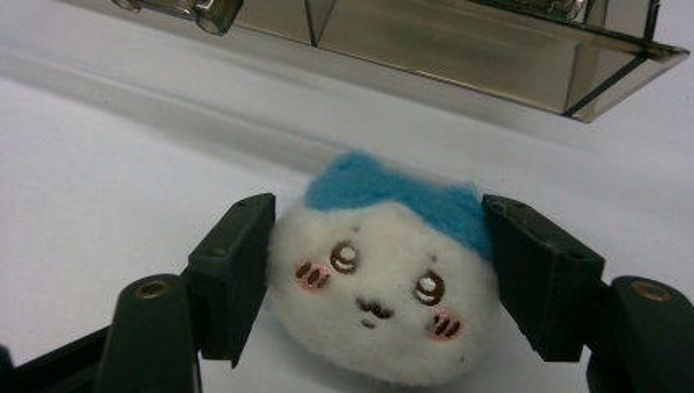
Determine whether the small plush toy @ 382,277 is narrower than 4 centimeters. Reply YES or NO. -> NO
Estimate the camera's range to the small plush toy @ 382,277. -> 7.0 centimeters
